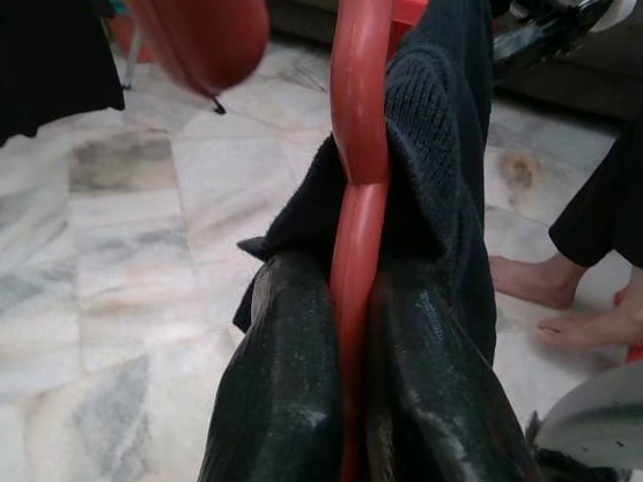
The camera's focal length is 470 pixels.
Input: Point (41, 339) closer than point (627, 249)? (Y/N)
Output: N
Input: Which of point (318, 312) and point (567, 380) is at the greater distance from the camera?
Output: point (567, 380)
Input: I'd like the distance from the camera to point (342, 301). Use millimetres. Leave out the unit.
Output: 74
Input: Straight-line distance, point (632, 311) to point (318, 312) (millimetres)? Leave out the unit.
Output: 976
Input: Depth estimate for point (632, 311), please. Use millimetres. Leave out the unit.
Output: 855
